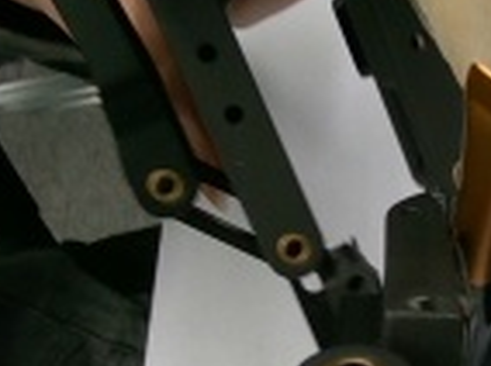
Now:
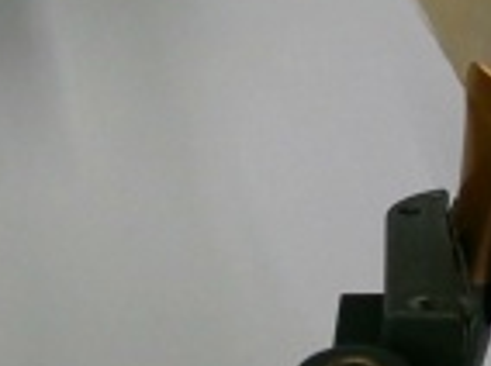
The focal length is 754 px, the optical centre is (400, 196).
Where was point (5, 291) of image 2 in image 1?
out of view
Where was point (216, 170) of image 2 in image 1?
out of view
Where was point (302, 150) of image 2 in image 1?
out of view
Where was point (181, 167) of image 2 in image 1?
out of view
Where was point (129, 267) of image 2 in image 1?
out of view
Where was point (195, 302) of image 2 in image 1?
out of view
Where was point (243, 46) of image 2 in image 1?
out of view
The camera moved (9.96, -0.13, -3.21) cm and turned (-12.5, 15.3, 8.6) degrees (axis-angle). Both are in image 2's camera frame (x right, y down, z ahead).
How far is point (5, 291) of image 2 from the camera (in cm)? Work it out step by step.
Same point in image 1: out of view, so can't triangulate
Depth by eye ≈ 27.5 cm
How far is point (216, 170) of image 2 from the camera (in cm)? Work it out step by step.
Same point in image 1: out of view, so can't triangulate
Depth by eye ≈ 28.6 cm
